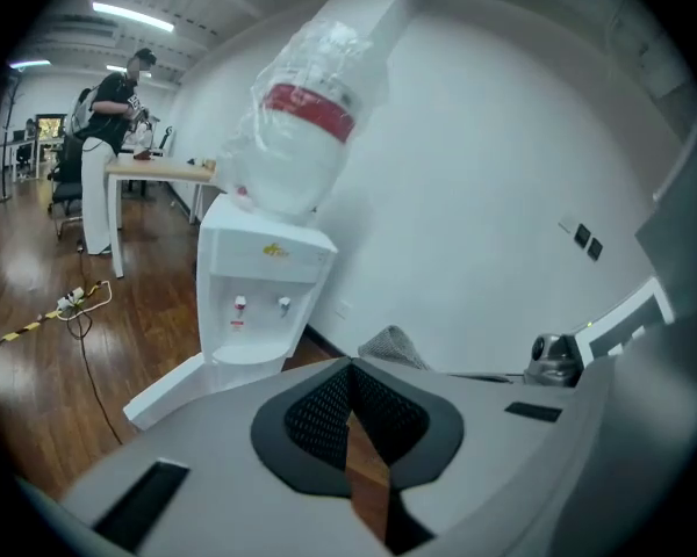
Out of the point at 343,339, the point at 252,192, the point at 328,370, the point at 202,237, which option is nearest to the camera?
the point at 328,370

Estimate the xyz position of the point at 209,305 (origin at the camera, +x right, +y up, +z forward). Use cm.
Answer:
(-30.9, -6.4, 33.4)

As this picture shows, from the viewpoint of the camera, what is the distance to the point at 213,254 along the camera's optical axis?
10.93 inches

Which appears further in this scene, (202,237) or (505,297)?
(505,297)

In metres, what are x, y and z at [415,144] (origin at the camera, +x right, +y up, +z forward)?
(0.320, 0.643, 0.677)

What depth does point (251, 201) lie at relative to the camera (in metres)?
0.335

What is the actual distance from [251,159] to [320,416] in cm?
39.6

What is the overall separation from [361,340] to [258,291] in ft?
2.589

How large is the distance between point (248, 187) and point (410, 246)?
0.708m

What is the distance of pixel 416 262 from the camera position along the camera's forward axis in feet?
2.644

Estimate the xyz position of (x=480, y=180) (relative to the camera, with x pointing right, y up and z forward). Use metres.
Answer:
(0.584, 0.429, 0.596)

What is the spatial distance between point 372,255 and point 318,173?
1.977 ft

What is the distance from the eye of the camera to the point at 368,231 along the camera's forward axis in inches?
34.72

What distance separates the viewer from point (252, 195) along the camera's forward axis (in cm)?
32.8

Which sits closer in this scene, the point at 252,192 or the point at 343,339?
the point at 252,192

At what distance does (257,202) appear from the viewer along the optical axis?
13.35 inches

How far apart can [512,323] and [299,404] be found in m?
1.013

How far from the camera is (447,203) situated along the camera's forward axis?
685 millimetres

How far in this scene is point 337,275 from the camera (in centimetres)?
102.1

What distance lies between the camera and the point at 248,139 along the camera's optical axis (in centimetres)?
24.9

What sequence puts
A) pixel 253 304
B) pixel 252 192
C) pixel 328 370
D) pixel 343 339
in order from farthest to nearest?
pixel 343 339 > pixel 253 304 > pixel 252 192 > pixel 328 370

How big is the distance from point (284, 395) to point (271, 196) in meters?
0.377

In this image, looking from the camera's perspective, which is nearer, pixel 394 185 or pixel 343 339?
pixel 394 185
